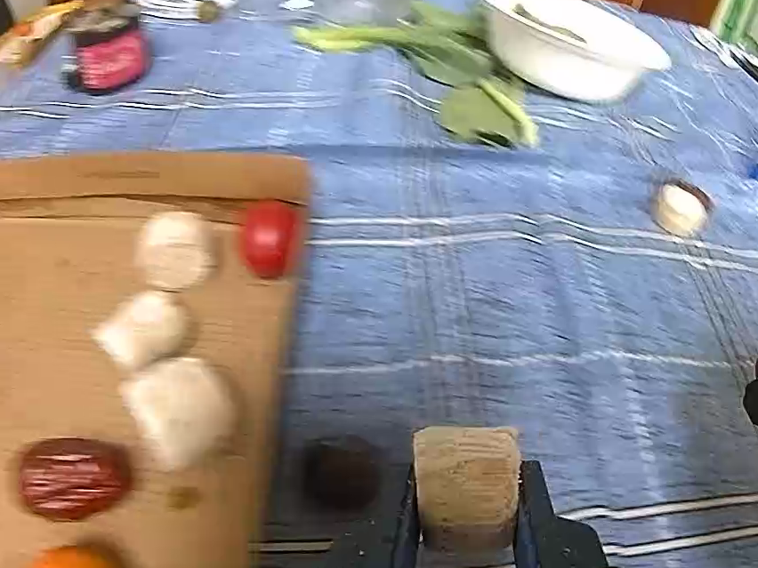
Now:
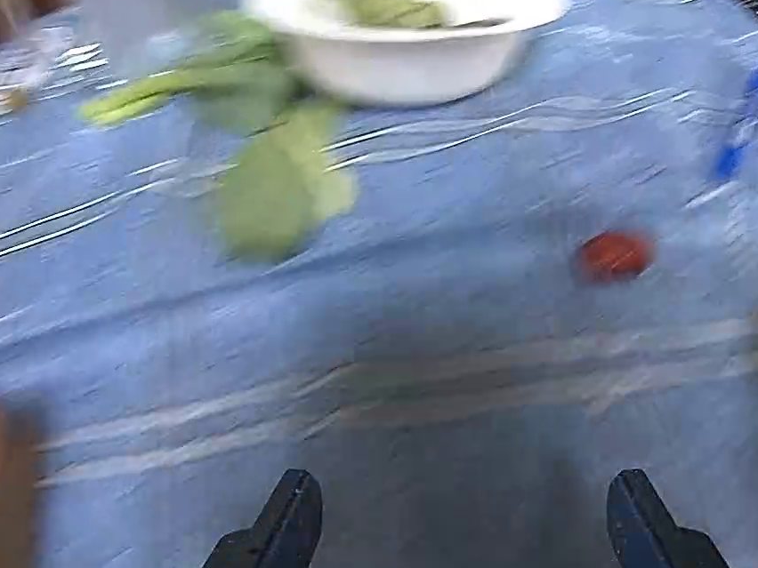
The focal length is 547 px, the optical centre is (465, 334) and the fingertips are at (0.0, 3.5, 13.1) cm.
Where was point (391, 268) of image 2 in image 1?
[567, 176]
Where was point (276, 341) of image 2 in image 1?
[501, 195]
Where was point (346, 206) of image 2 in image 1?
[536, 140]
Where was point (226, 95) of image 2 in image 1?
[432, 56]
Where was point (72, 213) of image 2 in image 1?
[305, 95]
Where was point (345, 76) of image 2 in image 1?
[535, 67]
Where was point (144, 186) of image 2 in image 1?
[379, 93]
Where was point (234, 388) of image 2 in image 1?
[472, 214]
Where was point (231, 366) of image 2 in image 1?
[471, 204]
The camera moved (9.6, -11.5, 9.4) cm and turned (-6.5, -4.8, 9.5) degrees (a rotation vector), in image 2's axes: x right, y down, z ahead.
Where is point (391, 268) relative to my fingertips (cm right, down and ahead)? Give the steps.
Match in image 1: (567, 176)
Lens distortion: small
Without the rotation = (567, 176) rotated by (6.5, 4.8, -9.5) degrees = (586, 83)
Shift in x = 586 - 391 = 195 px
Pixels from centre = 586 - 465 = 121 px
Depth = (focal length * move right - pixels from centre * move ahead) / shift = (547 * 9.6 - 121 * 9.4) / 195 = (5251.2 - 1137.4) / 195 = 4113.8 / 195 = 21.1 cm
Right of the camera = (x - centre x) * depth / focal length = (391 - 465) * 21.1 / 547 = -2.9 cm
Down from the camera = (y - centre y) * depth / focal length = (268 - 334) * 21.1 / 547 = -2.5 cm
Offset = (right, down, depth) - fingertips = (-2.9, -2.5, 21.1) - (0.0, 3.5, 13.1) = (-2.9, -6.0, 8.0) cm
Between the fingers? no
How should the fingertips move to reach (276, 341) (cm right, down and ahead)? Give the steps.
Match in image 1: (501, 195)
Lens distortion: small
Without the rotation = (501, 195) rotated by (6.5, 4.8, -9.5) degrees = (520, 117)
Shift in x = 520 - 276 = 244 px
Pixels from centre = 520 - 465 = 55 px
Depth = (focal length * move right - pixels from centre * move ahead) / shift = (547 * 9.6 - 55 * 9.4) / 244 = (5251.2 - 517) / 244 = 4734.2 / 244 = 19.4 cm
Right of the camera ~ -7.0 cm
Down from the camera ~ 0.3 cm
Offset = (right, down, depth) - fingertips = (-7.0, 0.3, 19.4) - (0.0, 3.5, 13.1) = (-7.0, -3.2, 6.3) cm
Between the fingers? no
